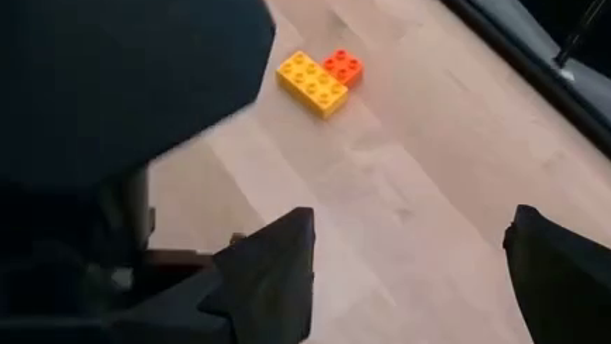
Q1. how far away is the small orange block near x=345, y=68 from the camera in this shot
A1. 0.435 metres.

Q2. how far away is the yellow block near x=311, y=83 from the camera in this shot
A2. 0.420 metres.

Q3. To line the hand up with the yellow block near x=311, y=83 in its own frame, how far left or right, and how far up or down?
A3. 0.066 metres left, 0.039 metres down.

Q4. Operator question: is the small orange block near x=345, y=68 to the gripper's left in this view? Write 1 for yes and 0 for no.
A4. 1

